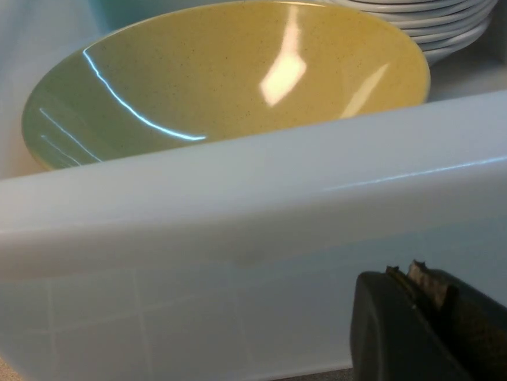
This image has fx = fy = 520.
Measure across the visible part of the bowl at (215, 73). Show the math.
True size ≈ 21.7 cm
Opposite edges: (25, 106), (410, 38)
Size in the image = √((410 − 25)² + (106 − 38)²) = 391 px
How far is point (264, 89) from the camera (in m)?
0.370
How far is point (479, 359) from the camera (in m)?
0.087
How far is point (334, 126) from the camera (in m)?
0.141
